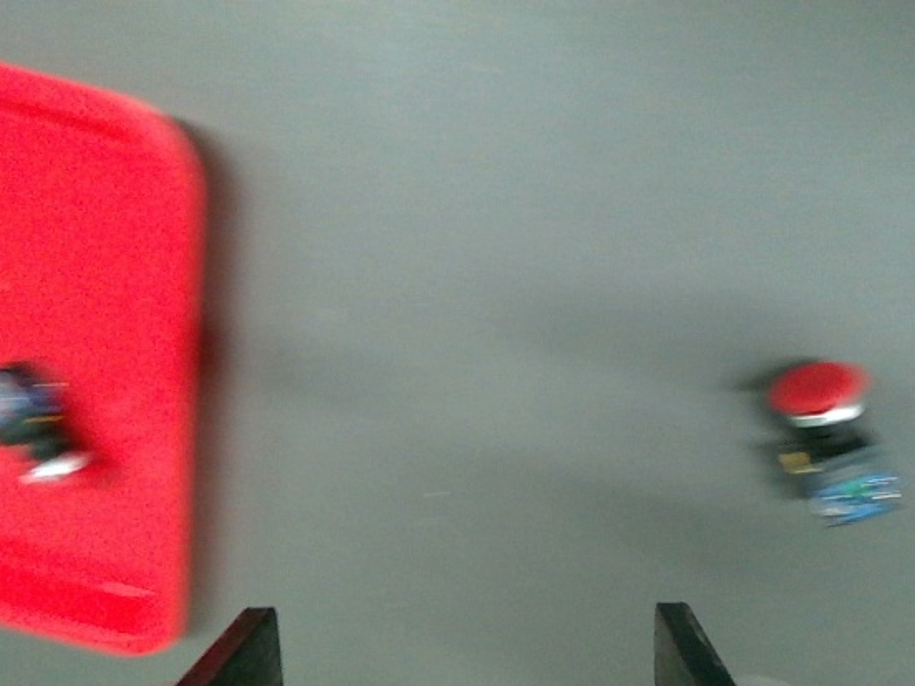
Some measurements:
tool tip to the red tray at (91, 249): 30.7 centimetres
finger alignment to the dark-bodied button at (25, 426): left 25.6 centimetres; up 3.4 centimetres
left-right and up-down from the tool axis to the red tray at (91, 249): left 21.0 centimetres; up 12.9 centimetres
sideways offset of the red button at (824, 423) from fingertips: right 15.8 centimetres
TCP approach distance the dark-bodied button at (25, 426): 18.8 centimetres
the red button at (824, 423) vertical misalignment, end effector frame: up 4.1 centimetres
